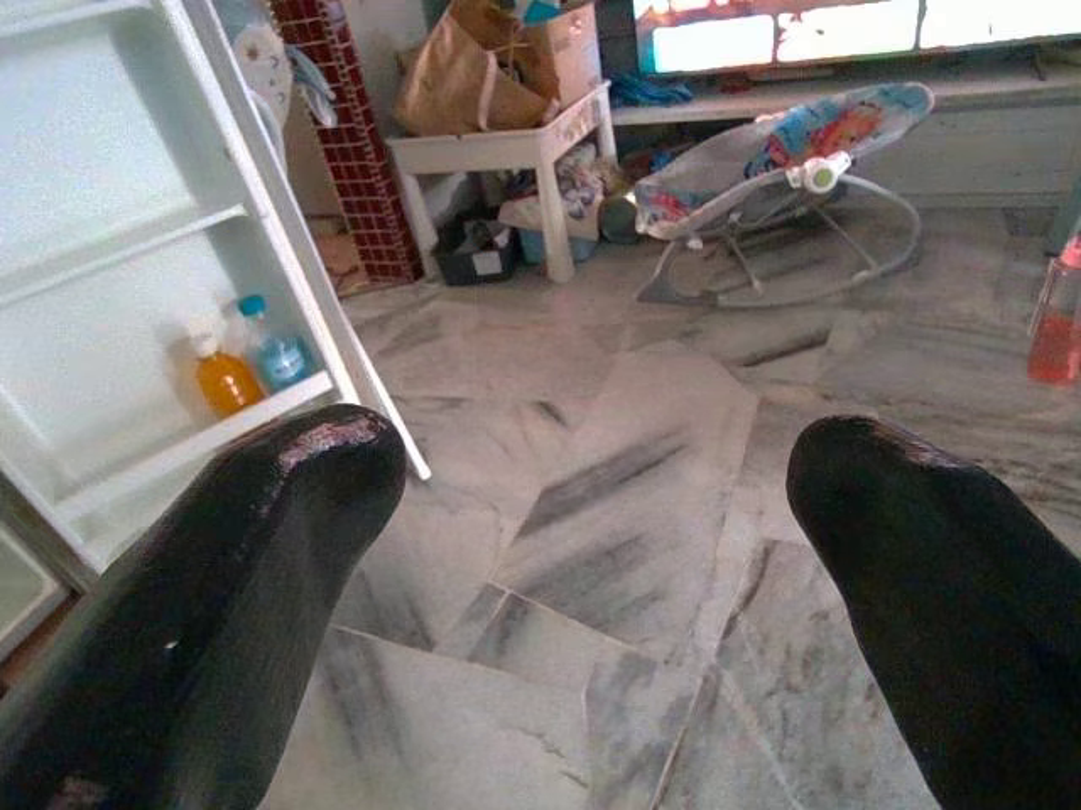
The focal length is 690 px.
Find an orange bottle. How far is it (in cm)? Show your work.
Location: (227, 380)
Opposite edges: (202, 333), (240, 409)
Apparent size = sqrt((240 - 202)^2 + (409 - 333)^2) = 85 px
True size: about 10.2 cm
Depth = focal length * true size / apparent size = 690 * 10.2 / 85 = 82.8 cm
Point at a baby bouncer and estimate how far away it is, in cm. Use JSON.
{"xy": [774, 181], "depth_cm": 142.9}
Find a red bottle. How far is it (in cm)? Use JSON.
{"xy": [1056, 319], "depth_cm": 114.0}
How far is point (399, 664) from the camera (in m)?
0.972
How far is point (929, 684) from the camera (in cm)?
7.4
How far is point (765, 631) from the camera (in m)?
0.910
